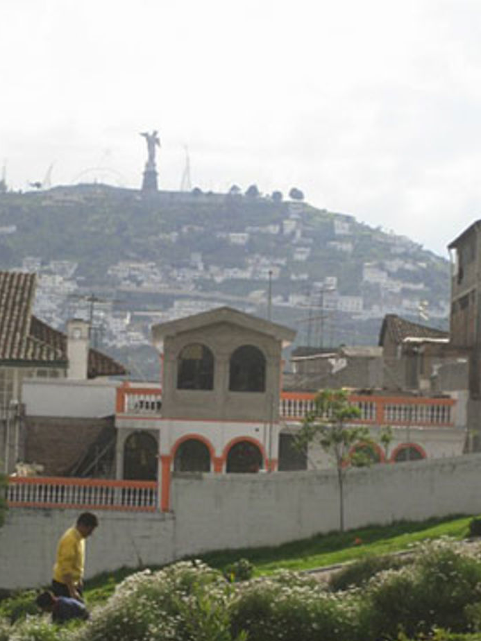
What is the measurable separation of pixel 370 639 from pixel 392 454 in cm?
2466

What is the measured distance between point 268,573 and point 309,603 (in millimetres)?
12104

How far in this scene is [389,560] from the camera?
83.0ft

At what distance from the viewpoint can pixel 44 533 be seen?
3832 cm

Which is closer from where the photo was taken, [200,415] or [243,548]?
[243,548]

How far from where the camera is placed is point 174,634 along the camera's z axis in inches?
817

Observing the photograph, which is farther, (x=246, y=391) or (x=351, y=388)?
(x=351, y=388)

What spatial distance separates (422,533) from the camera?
35781mm

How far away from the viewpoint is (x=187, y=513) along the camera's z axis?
38.4 metres

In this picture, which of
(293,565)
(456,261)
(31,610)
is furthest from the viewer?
(456,261)

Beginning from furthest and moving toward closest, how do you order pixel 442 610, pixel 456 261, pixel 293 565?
pixel 456 261, pixel 293 565, pixel 442 610

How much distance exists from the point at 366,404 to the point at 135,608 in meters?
24.7

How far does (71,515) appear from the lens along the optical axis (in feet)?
125

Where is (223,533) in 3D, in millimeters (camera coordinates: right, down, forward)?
(-443, 5425, 38426)

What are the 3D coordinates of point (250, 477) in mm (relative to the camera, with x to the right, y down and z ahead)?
(266, 4026, 38596)

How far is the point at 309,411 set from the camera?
4372cm

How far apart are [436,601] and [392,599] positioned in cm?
62

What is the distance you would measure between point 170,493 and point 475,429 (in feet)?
43.5

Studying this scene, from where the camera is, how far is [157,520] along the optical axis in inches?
1508

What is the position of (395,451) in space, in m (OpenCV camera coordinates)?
(4.67, 3.93, 45.38)

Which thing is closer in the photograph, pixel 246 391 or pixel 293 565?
pixel 293 565

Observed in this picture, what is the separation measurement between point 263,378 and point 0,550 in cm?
1074

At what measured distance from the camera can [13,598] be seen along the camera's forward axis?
107ft
